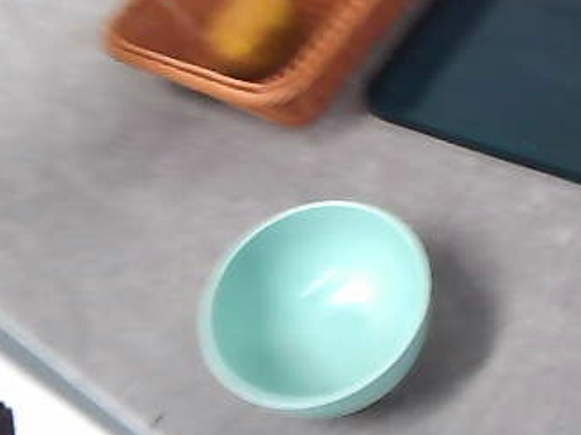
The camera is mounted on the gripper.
Compute the distance along the gripper's forward axis from the finger tips to the teal-green bowl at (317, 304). Measure in centimetres. Answer in JSON.
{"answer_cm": 29.8}
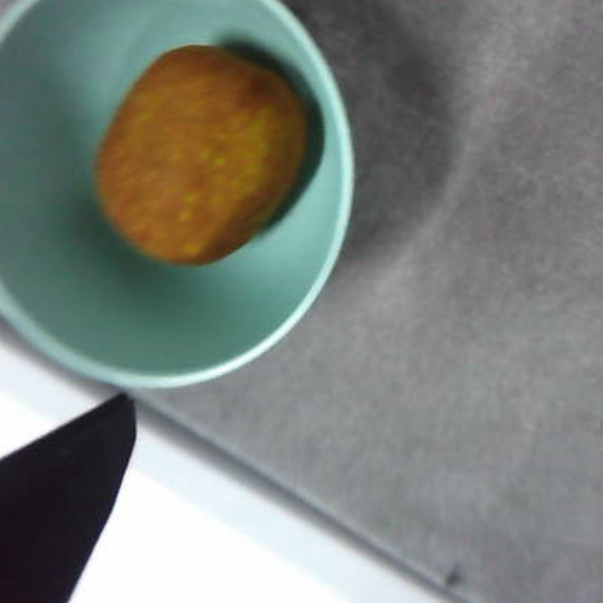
Compute the distance along the gripper's forward axis from the finger tips to the bowl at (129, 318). Measure in centimetres. Answer in JSON.
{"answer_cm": 8.1}
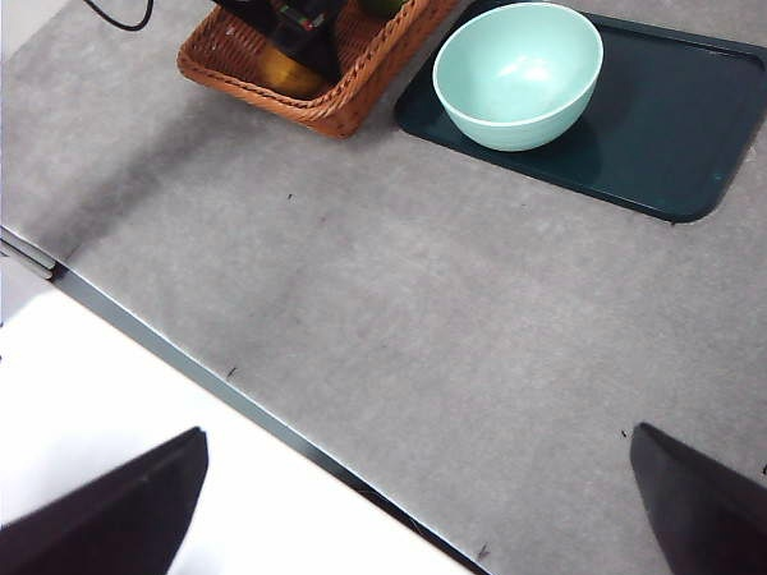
Compute the distance along the gripper's forward axis from the finger tips to the bowl at (515, 73). Measure in centimetres. Answer in JSON.
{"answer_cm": 39.8}
